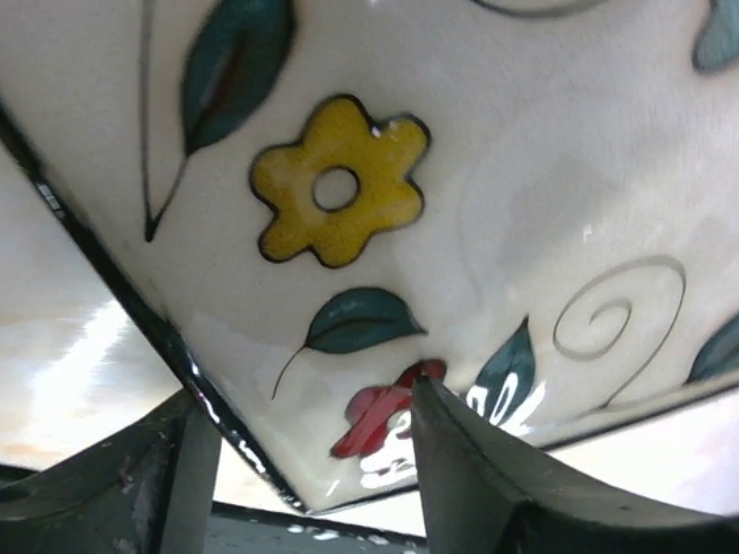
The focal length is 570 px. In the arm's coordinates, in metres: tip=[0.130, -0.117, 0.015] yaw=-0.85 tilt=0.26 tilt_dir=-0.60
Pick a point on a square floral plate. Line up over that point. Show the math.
Square floral plate: at (502, 196)
Where the gripper would land: (312, 388)
Error right in the image ~ 0.039 m
Error up in the image ~ 0.055 m
Image right, in the arm's axes = (cos(yaw), sin(yaw)) = (cos(-0.85), sin(-0.85)) = (0.660, -0.751)
Image up, in the arm's axes = (-sin(yaw), cos(yaw)) = (0.751, 0.660)
Move = error right * image right + error up * image up = 0.039 * (0.660, -0.751) + 0.055 * (0.751, 0.660) = (0.067, 0.007) m
New position = tip + move = (0.130, -0.117) + (0.067, 0.007) = (0.197, -0.110) m
Distance to move = sqrt(0.067**2 + 0.007**2) = 0.067 m
Lined up before the move (within 0.02 m)? 0.067 >= 0.02, so no
